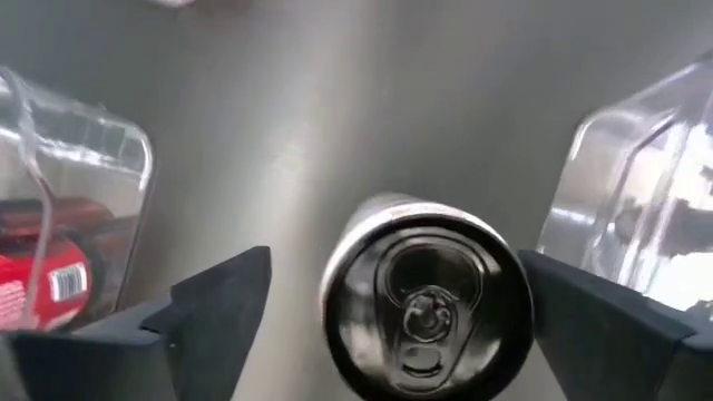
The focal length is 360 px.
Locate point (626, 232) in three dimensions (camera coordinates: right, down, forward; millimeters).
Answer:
(116, 12, 155)

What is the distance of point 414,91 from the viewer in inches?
9.59

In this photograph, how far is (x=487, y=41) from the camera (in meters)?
0.241

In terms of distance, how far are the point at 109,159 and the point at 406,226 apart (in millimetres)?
243

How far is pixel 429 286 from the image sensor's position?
92mm

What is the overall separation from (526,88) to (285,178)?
175mm

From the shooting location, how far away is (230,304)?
0.080m

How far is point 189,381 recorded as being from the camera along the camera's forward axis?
2.60 inches

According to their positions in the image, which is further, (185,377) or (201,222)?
(201,222)

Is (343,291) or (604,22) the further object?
(604,22)

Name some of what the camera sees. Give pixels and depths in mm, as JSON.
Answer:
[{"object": "silver can", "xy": [425, 295], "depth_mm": 92}]

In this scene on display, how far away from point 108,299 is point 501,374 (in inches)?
10.33

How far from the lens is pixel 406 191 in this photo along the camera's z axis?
9.73 inches

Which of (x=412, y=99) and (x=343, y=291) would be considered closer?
(x=343, y=291)

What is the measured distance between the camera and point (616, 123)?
242 millimetres

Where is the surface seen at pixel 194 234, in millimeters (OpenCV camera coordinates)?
(-115, 21, 251)

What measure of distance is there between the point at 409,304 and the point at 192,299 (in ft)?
0.167

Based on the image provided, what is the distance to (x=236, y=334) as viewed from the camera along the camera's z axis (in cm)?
8.4
